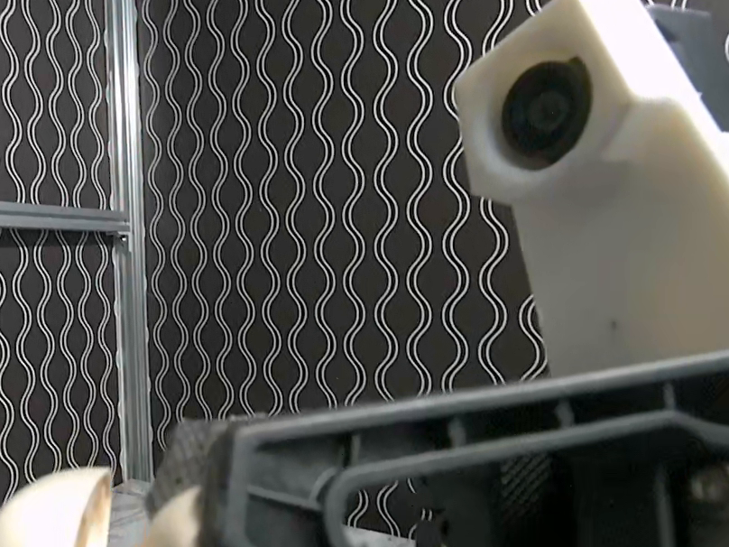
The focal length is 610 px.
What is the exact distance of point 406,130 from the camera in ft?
2.652

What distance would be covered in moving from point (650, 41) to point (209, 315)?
0.833 m

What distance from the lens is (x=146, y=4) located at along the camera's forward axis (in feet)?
3.077

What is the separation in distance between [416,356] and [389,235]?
0.482 feet

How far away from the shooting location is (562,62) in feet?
0.464

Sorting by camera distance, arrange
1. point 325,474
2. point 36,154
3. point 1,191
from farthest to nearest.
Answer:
point 36,154, point 1,191, point 325,474

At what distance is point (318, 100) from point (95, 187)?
363 millimetres

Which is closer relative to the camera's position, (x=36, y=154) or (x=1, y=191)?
(x=1, y=191)

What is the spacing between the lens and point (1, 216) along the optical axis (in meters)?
0.678

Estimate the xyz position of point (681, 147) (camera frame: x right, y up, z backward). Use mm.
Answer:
(53, 20, -133)

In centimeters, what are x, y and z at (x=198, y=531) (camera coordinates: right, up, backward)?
(-1.9, -2.8, -6.6)

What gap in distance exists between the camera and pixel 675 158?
0.134m

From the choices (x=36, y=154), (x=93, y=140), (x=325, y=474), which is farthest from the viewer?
(x=93, y=140)

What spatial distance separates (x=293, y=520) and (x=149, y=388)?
962mm

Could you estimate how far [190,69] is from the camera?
2.997ft

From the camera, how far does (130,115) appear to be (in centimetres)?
93.6

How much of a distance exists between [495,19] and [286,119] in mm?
267

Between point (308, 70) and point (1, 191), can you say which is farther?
point (308, 70)

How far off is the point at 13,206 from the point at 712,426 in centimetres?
78.6

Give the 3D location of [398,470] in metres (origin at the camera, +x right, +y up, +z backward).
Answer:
(0.004, -0.023, -0.078)

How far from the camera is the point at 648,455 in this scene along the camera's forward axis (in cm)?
9.6

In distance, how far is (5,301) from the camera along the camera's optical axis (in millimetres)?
715

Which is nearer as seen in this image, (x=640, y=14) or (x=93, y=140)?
(x=640, y=14)
